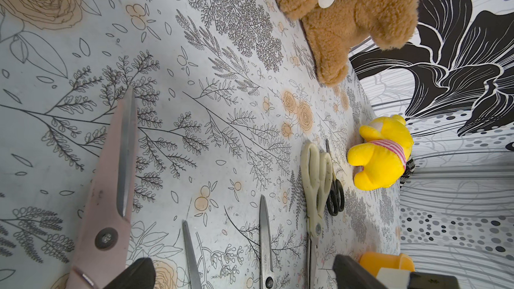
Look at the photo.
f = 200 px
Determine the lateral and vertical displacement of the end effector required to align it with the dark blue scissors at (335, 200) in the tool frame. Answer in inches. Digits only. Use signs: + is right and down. 6, 5
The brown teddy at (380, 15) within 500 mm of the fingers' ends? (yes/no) yes
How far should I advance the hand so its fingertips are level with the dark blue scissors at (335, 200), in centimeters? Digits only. 19
